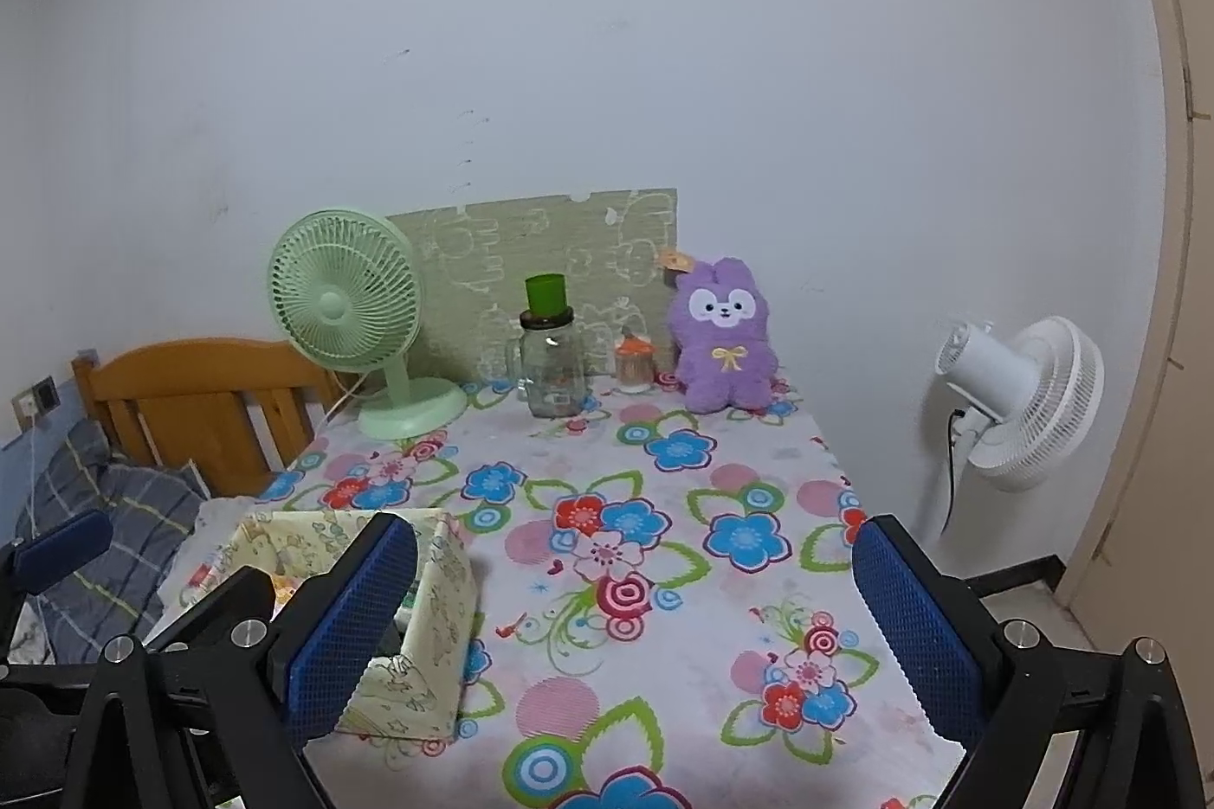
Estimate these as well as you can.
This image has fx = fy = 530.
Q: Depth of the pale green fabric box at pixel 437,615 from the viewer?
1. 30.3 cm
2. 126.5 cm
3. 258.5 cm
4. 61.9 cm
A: 1
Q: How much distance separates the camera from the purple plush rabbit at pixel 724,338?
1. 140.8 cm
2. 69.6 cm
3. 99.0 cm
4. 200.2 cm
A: 2
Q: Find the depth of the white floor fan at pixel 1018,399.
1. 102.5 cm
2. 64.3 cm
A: 2
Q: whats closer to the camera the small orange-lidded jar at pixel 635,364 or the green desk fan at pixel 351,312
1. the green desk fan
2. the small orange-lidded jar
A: 1
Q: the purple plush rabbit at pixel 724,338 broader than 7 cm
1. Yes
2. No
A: 1
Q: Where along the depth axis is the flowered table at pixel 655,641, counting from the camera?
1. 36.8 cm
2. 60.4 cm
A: 1
